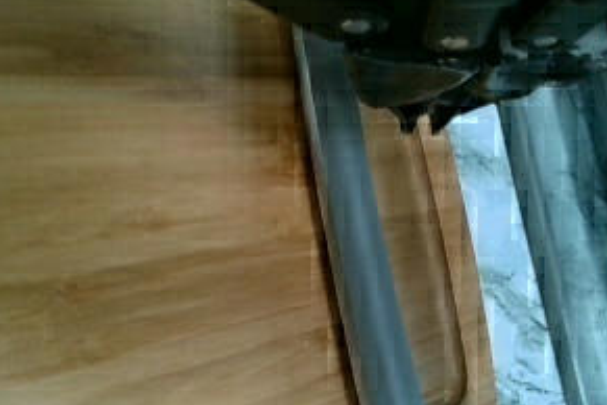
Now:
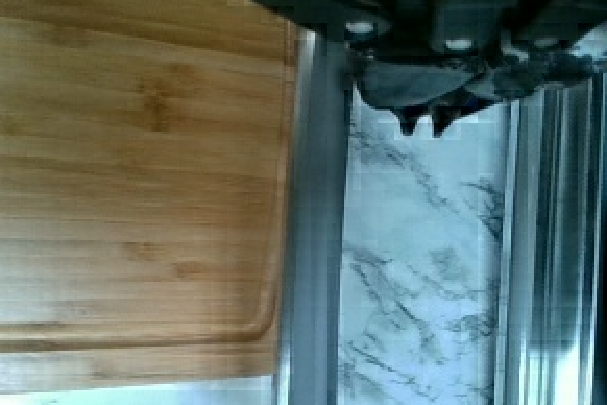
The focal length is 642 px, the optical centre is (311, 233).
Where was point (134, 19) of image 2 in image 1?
[243, 57]
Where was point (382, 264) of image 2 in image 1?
[507, 280]
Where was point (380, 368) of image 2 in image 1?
[538, 393]
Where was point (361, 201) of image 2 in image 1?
[472, 218]
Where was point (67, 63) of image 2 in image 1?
[192, 126]
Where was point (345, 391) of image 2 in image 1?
out of view
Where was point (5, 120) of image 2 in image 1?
[145, 216]
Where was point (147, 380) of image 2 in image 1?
out of view
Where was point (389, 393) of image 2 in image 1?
out of view
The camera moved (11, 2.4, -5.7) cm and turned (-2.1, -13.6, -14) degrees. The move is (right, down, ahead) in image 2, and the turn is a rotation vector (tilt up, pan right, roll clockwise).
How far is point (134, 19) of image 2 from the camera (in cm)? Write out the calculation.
Same point in image 1: (243, 57)
Lens distortion: small
Without the rotation = (243, 57) rotated by (2.1, 13.6, 14) degrees = (444, 37)
Disparity in x = 444 − 134 = 310 px
Pixels from centre = 444 − 311 = 133 px
Depth = (focal length × move right − pixels from centre × move ahead) / disparity = (642 × 11 − 133 × (-5.7)) / 310 = (7062 − (-758.1)) / 310 = 7820.1 / 310 = 25.2 cm
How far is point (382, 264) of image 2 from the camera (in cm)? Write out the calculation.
Same point in image 1: (507, 280)
Lens distortion: small
Without the rotation = (507, 280) rotated by (2.1, 13.6, 14) degrees = (671, 331)
Disparity in x = 671 − 382 = 289 px
Pixels from centre = 671 − 311 = 360 px
Depth = (focal length × move right − pixels from centre × move ahead) / disparity = (642 × 11 − 360 × (-5.7)) / 289 = (7062 − (-2052)) / 289 = 9114 / 289 = 31.5 cm
